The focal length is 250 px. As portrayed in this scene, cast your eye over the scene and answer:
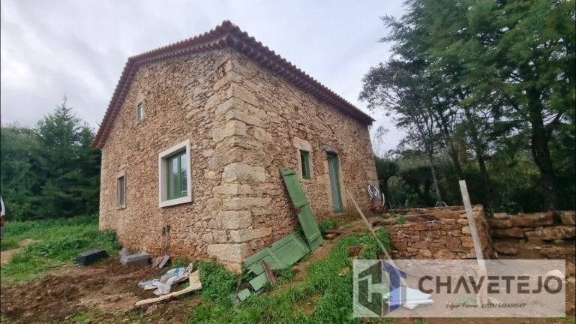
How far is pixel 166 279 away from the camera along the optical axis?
15.7 feet

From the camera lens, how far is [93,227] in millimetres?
11602

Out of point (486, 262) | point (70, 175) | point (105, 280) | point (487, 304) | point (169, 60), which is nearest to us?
point (487, 304)

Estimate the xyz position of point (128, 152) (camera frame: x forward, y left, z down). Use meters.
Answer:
(8.34, 5.39, -0.32)

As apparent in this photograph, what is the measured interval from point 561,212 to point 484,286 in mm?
1552

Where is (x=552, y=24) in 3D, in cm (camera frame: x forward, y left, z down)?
(315, -338, -176)

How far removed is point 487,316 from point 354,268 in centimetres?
168

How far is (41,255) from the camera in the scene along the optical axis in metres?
7.55

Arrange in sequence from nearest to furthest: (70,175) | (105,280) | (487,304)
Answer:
1. (487,304)
2. (105,280)
3. (70,175)

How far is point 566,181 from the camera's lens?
3.26 metres

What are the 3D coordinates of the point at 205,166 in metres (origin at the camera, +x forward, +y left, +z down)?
(5.20, 1.74, 0.09)

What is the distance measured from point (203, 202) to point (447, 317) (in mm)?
4404

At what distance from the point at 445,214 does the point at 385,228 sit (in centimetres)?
112

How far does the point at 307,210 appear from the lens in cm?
561

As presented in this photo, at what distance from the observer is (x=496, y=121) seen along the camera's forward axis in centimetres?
394

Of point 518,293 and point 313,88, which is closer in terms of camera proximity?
point 518,293

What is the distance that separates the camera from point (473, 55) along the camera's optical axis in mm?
3887

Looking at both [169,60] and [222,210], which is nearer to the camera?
[222,210]

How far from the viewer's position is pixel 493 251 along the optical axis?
13.8 ft

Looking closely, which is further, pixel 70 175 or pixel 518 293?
pixel 70 175

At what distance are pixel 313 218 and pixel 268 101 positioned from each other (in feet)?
9.43

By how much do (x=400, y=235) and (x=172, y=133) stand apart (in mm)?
5734

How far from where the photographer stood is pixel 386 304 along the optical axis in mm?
3352
